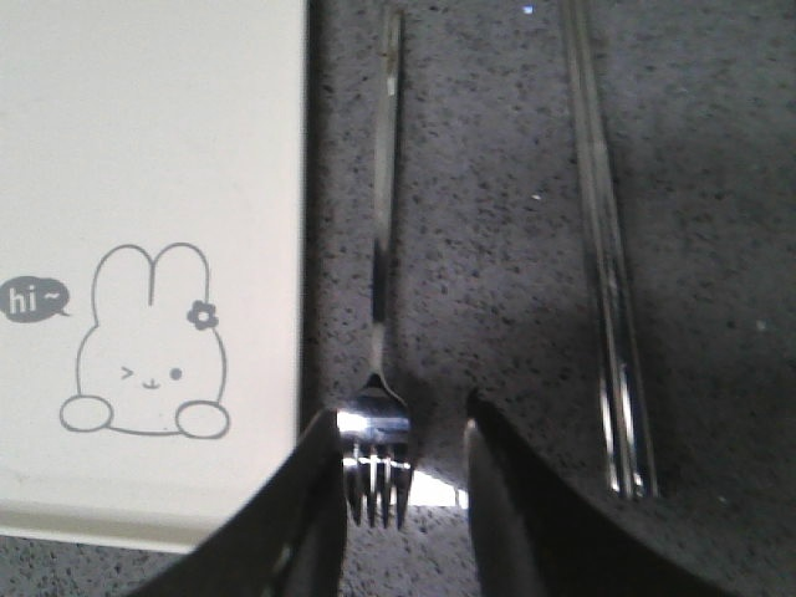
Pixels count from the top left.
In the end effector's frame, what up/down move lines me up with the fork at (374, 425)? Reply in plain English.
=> You'd move 4.4 centimeters down.
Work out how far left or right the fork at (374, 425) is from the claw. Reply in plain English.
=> From here, 1.0 centimeters left.
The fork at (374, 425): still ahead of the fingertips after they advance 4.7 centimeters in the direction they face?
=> yes
